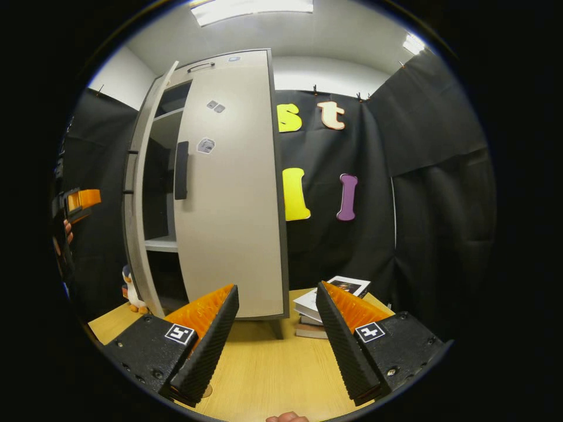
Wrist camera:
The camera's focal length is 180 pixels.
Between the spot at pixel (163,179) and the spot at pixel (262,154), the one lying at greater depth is the spot at pixel (163,179).
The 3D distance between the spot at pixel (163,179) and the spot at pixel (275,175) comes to 66.8 cm.
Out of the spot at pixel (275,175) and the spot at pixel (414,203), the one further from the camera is the spot at pixel (414,203).
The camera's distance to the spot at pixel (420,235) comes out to 72.9 cm.
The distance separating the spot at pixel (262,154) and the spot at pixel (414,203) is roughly 90.3 cm.
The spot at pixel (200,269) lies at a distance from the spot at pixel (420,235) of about 103.6 cm.
